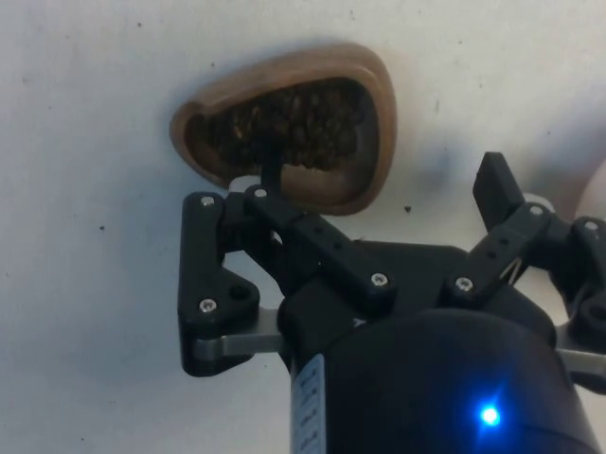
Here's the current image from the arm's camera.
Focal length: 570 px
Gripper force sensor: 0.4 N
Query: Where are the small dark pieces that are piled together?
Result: The pile of small dark pieces is inside the brown dish.
Query: Estimate how far the spot at (294, 123) lies from pixel (461, 167) in the physical scene. [inches] Roughly is fine.
Result: 3 inches
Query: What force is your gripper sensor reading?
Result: 0.4 N
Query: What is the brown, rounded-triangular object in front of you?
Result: It is a shallow brown bowl or dish.
Query: How far away does pixel (591, 88) sit from the point where this was shot in inches? Roughly is fine.
Result: 10 inches
Query: Please identify which of pixel (268, 331) and pixel (461, 167) is nearest the camera.
Result: pixel (268, 331)
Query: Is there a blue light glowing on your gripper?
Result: Yes, a blue light is glowing on the gripper.
